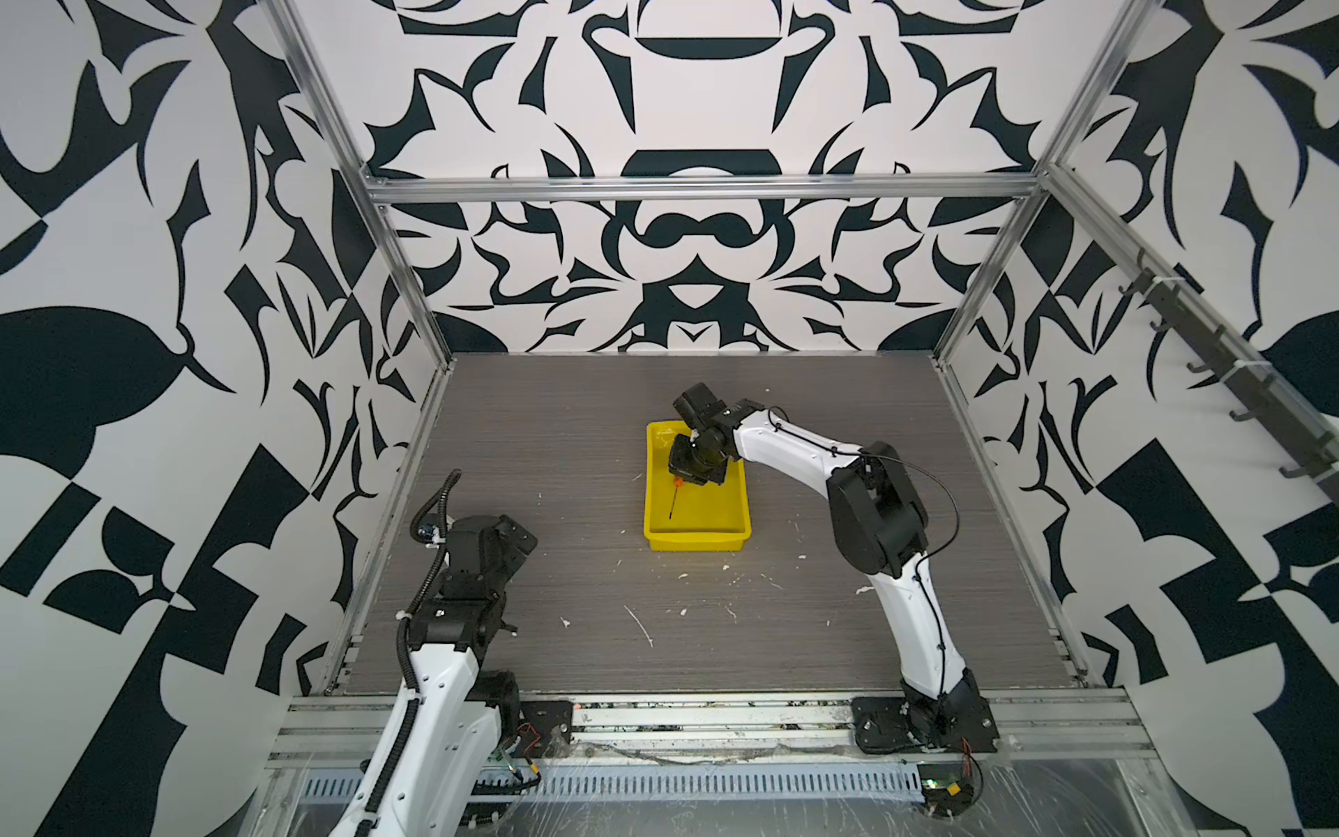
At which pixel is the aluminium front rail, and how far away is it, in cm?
(1042, 727), 77.2 cm
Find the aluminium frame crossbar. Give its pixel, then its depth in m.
(1012, 187), 0.965 m
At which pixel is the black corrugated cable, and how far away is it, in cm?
(409, 679), 51.8 cm
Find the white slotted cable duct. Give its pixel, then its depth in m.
(816, 782), 0.716 m
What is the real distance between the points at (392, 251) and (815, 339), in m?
0.922
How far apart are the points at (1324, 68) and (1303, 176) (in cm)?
10.7
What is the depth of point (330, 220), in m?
0.894
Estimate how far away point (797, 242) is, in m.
1.071
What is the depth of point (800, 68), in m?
0.826
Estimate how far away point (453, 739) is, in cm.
58.6
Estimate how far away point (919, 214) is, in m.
1.024
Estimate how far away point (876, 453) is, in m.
0.602
